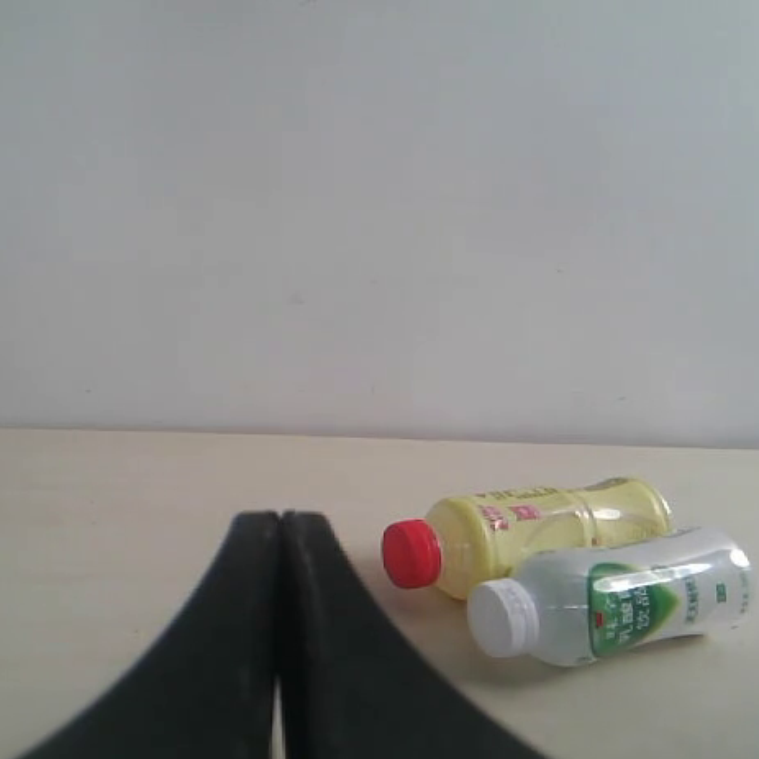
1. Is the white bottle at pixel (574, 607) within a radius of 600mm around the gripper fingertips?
yes
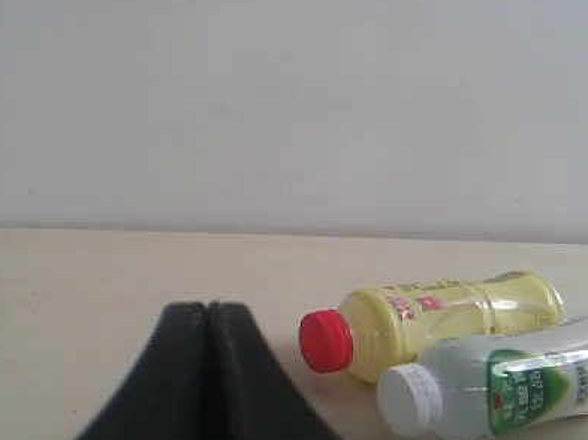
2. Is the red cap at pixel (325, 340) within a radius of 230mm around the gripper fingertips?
no
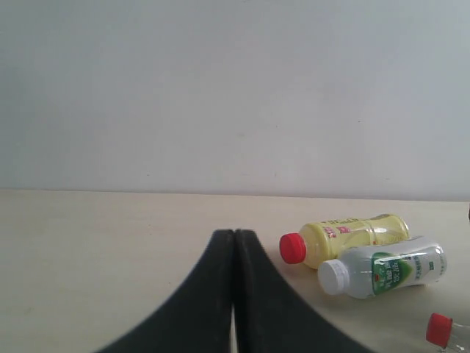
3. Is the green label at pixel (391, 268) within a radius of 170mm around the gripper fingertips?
no
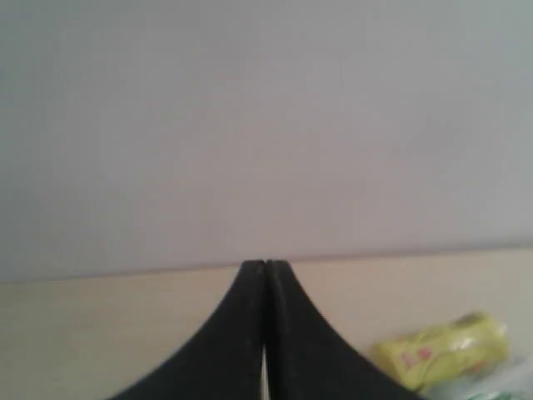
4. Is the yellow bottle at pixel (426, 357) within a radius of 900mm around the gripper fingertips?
yes
